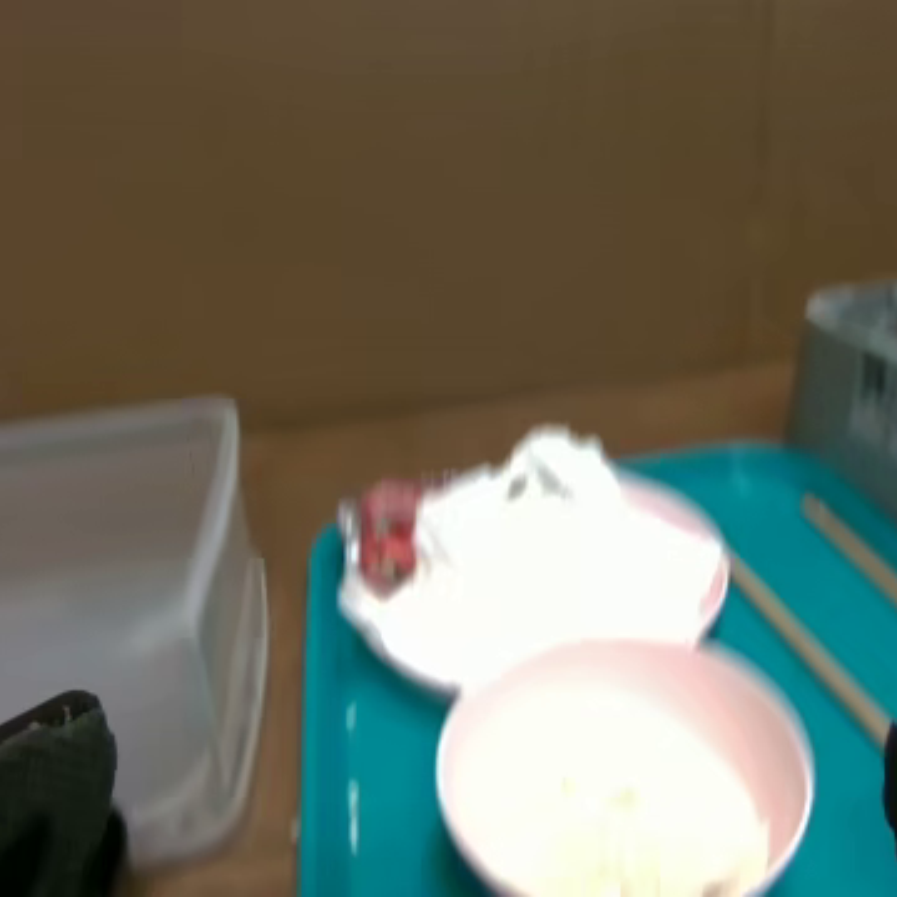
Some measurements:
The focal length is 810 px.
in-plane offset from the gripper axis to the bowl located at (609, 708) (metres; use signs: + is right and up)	0.041, -0.152
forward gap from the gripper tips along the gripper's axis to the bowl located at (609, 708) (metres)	0.164
